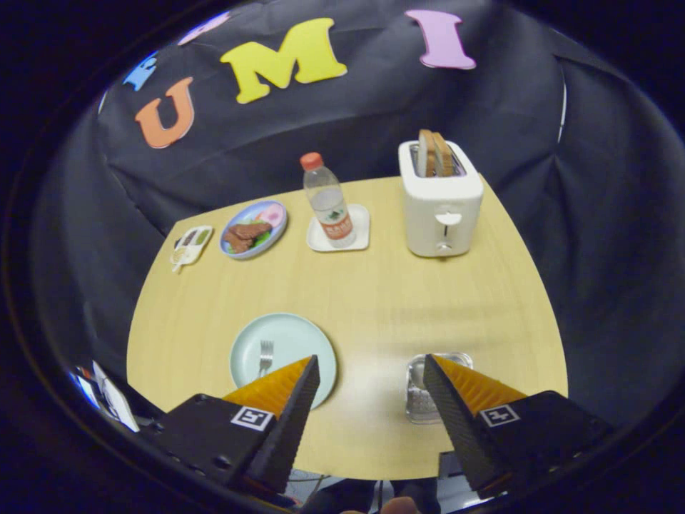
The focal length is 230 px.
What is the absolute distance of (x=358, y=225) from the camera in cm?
50.9

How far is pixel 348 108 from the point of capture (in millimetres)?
525

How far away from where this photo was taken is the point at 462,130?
0.535 meters

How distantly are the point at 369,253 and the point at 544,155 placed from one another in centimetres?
74.6

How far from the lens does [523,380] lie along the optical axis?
8.38 inches

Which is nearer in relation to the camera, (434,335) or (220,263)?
(434,335)

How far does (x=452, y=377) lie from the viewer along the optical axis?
3.90 inches

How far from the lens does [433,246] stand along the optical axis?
0.376m

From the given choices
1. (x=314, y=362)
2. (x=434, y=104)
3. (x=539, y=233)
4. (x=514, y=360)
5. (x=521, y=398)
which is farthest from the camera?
(x=539, y=233)

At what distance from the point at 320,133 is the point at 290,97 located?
17.5 centimetres

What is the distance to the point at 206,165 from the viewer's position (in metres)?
0.667

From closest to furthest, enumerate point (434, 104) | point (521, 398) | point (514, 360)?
1. point (521, 398)
2. point (514, 360)
3. point (434, 104)

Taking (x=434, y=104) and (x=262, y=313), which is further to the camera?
(x=434, y=104)

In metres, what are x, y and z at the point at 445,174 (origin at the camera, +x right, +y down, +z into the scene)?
(0.161, -0.155, 0.321)

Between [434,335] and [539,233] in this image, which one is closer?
[434,335]

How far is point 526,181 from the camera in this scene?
1.959ft

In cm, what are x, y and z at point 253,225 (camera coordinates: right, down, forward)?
(-23.3, -9.4, 56.4)

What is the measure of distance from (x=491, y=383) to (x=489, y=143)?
30.92 inches

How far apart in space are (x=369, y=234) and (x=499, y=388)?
1.434ft

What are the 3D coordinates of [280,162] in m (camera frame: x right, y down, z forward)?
(-0.216, -0.357, 0.685)

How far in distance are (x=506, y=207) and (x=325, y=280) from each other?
796mm

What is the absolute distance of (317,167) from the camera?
1.053 feet

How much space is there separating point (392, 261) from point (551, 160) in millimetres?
732
